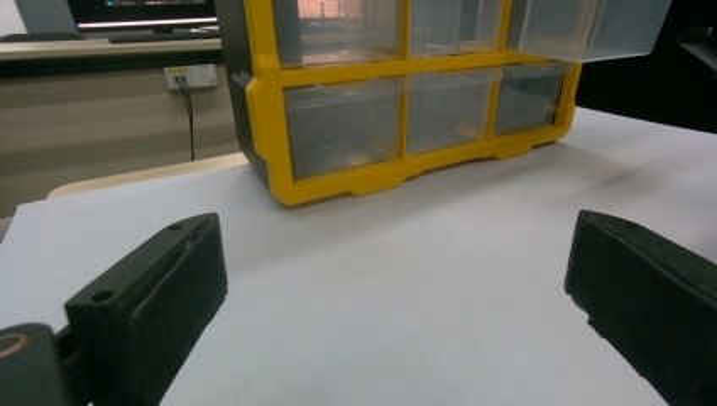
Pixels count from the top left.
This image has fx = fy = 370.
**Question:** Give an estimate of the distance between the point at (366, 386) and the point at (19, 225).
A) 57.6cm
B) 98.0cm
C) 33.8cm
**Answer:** C

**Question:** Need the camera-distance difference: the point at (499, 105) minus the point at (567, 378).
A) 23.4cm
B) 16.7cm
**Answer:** A

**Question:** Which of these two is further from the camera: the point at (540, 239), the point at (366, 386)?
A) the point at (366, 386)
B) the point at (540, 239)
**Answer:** B

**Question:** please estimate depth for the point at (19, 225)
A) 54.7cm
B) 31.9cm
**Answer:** B

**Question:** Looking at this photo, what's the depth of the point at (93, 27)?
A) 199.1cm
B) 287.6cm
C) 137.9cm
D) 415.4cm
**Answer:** C

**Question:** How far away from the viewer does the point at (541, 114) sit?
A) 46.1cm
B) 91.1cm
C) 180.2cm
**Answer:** A

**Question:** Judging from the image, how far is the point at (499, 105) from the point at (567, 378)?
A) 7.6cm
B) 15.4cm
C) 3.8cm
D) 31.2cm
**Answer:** D

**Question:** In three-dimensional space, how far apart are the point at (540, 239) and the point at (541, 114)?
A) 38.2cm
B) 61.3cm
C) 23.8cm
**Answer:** C

